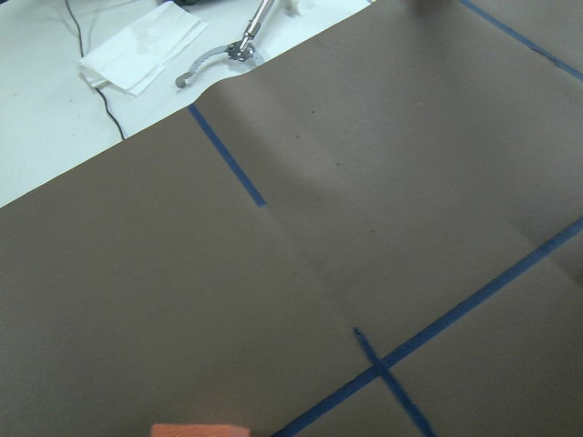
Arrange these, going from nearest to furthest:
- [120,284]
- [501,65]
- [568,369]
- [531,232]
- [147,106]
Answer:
[568,369], [531,232], [120,284], [501,65], [147,106]

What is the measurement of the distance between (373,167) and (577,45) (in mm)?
306

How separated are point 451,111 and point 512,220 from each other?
152 millimetres

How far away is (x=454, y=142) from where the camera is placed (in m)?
0.473

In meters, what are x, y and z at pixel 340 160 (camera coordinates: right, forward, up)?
(0.055, 0.482, 0.069)

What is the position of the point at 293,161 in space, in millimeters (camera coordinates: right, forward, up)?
(2, 491, 69)

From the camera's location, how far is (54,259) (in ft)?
1.547

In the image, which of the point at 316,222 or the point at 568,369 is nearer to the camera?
the point at 568,369

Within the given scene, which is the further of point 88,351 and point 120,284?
point 120,284

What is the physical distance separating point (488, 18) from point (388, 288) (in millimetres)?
406

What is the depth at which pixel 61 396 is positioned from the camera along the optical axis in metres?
0.396

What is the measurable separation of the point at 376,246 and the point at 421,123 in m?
0.168

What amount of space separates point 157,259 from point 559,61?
1.725ft

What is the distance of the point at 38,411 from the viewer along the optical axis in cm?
39.2

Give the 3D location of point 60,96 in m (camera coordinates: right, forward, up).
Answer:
(-0.425, 0.776, 0.230)

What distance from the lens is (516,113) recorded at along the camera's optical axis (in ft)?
1.577

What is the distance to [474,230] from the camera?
1.375 ft

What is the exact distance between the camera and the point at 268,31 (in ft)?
2.556

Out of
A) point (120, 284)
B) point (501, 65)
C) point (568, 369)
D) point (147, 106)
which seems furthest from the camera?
point (147, 106)

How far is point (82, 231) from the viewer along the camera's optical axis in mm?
484

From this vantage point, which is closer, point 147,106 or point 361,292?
point 361,292

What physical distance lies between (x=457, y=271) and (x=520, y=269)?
5.7 centimetres

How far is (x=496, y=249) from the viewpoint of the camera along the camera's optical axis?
40.7cm
